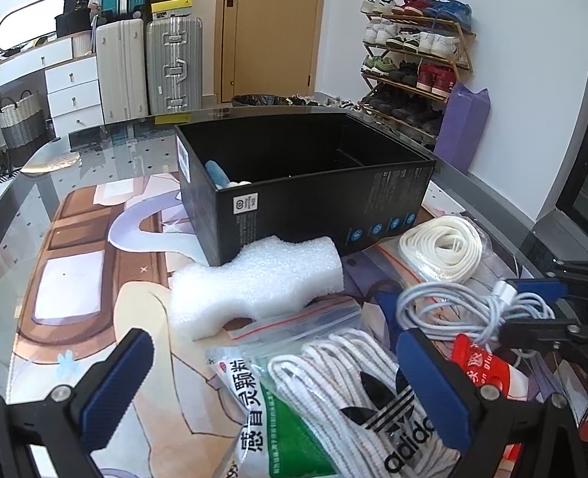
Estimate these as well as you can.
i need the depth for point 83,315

About 14.5 cm from the camera.

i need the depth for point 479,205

About 35.7 cm from the camera.

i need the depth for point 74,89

About 119.1 cm from the camera.

